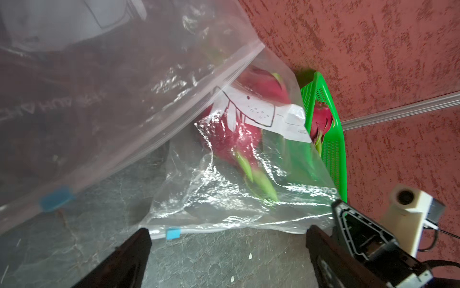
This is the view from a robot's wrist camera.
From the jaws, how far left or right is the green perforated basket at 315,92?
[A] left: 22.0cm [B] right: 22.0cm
[B]
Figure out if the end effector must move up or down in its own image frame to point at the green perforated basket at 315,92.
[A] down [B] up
[B]
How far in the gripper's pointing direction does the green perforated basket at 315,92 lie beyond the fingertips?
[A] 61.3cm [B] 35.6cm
[B]
